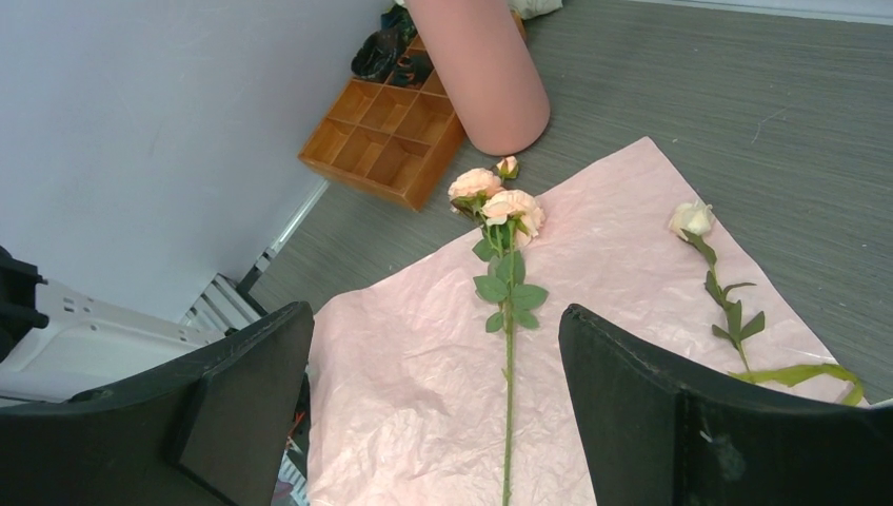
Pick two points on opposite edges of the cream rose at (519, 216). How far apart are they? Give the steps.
True size ≈ 6.9 cm
Opposite edges: (492, 198), (539, 229)
Size in pixels = √((539 − 492)² + (229 − 198)²) = 56 px
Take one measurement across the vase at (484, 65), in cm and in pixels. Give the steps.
True size ≈ 10.7 cm
Opposite edges: (443, 85), (525, 47)
Size in pixels = √((525 − 443)² + (85 − 47)²) = 90 px
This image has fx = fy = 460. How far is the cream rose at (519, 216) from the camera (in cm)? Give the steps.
Depth = focal length × true size / size in pixels = 460 × 6.9 / 56 = 56.7 cm
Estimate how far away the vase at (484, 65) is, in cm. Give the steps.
Depth = focal length × true size / size in pixels = 460 × 10.7 / 90 = 54.7 cm
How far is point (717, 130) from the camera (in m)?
0.537
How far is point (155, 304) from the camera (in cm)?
75.4
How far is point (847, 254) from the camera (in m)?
0.430
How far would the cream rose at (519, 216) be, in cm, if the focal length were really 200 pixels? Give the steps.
Depth = focal length × true size / size in pixels = 200 × 6.9 / 56 = 24.6 cm
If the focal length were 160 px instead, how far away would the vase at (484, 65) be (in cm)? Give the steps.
Depth = focal length × true size / size in pixels = 160 × 10.7 / 90 = 19.0 cm
